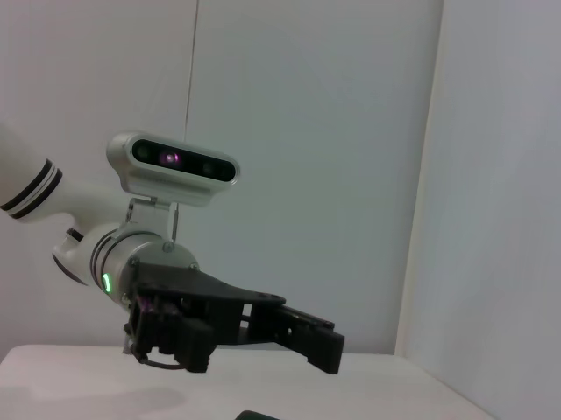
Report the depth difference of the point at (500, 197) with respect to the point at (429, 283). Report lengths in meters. Approx. -0.111 m
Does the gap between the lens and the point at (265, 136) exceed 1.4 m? No
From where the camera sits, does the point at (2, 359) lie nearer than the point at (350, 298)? Yes
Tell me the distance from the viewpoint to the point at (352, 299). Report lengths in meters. Approx. 0.836 m
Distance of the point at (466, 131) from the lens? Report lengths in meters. Approx. 0.742 m
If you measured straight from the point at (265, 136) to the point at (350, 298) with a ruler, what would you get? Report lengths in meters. Approx. 0.288 m
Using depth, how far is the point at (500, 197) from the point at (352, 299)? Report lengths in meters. Approx. 0.281 m
